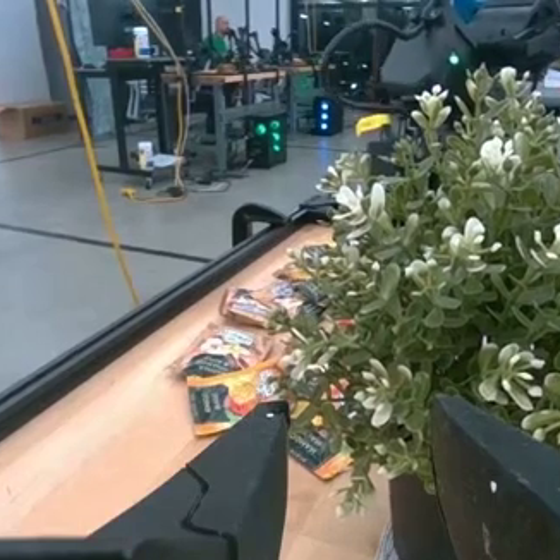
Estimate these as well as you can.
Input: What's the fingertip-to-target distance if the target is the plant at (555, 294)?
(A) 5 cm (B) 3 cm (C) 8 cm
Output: C
